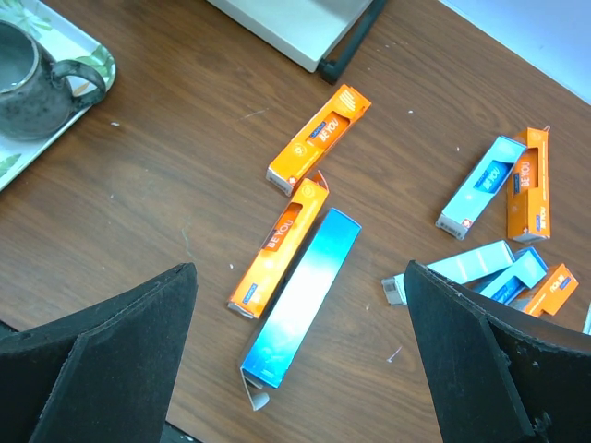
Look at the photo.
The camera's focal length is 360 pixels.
How far do I shift left or right to line up with the shiny blue box at <280, 337> (m)? Reply in plain English. -> The left/right displacement of the shiny blue box at <280, 337> relative to the tool tip is 0.020 m to the left.
Which way to the orange box at <347, 105> from the tool tip, left or right? Reply in plain English. -> The side of the gripper that the orange box at <347, 105> is on is the right.
How far ahead of your fingertips is the orange box at <347, 105>, counting only the way the gripper faces (m)? Reply in plain English. -> The gripper's remaining advance to be level with the orange box at <347, 105> is 0.328 m.
